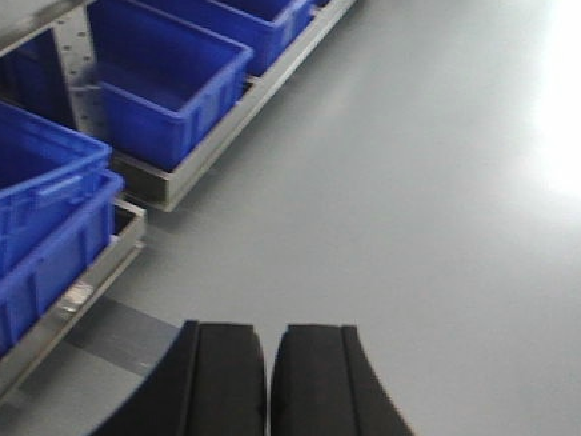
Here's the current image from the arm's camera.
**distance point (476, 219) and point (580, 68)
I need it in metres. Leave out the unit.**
0.92

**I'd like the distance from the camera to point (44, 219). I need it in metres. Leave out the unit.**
1.01

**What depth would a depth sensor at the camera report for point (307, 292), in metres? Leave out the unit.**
1.50

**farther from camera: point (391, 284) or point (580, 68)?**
point (580, 68)

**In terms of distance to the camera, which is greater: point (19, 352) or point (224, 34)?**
point (224, 34)

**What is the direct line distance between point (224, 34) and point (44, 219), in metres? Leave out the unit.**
0.88

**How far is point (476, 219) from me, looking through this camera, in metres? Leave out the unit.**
1.70

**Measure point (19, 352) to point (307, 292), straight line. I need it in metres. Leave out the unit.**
0.66

